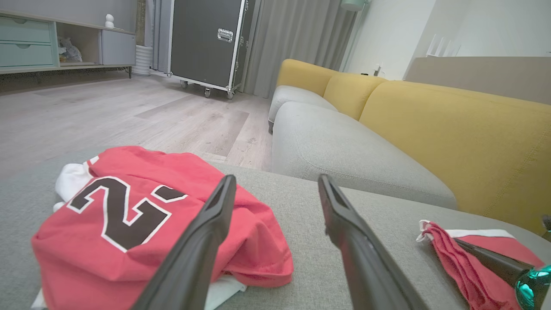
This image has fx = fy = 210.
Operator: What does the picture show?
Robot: A gripper reaches over a grey surface with a crumpled red garment on it, in a room with a yellow and grey sofa.
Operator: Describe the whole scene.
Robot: Two dark gripper fingers point over a grey surface, with a crumpled red garment on the left and a folded red and white cloth on the right. A sofa with a yellow back and grey seats runs along the right side. Across the wooden floor are a low cabinet, a black case on wheels and grey curtains.
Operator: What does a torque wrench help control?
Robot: How tightly a bolt is fastened
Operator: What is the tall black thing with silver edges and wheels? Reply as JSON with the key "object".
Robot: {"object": "wheeled case"}
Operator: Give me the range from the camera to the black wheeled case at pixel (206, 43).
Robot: In camera coordinates, the black wheeled case at pixel (206, 43) has a depth of 7.2 feet.
